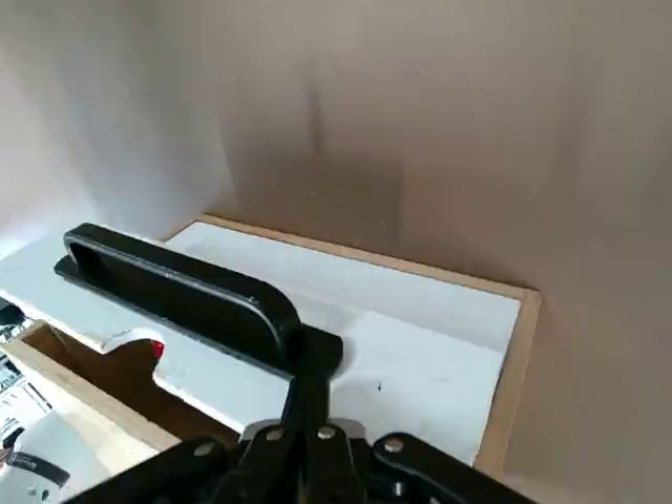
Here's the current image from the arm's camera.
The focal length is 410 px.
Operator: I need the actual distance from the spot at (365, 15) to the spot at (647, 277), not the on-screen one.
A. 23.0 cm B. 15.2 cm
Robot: A
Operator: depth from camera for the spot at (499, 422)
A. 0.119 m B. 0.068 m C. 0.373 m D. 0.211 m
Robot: D
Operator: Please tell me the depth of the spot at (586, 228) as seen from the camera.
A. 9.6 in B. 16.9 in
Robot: A
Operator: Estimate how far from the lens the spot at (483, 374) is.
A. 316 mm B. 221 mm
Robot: B
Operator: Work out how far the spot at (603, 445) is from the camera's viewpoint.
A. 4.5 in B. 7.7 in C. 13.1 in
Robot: C
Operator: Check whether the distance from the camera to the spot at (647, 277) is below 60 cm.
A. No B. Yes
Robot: B
